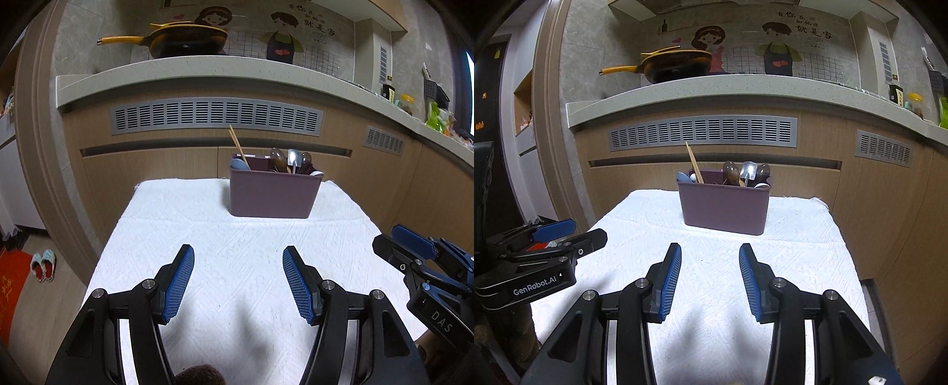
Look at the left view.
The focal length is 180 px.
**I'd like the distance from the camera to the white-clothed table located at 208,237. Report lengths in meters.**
The camera is 0.317 m from the white-clothed table located at 208,237.

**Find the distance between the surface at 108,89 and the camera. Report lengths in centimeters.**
About 30.3 cm from the camera.

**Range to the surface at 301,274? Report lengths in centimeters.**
Its depth is about 8.7 cm.

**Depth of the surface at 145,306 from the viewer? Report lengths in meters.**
0.061 m or so.

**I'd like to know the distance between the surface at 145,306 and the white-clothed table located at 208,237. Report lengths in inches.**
I'd say 10.1 in.

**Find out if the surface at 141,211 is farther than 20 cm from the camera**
Yes.

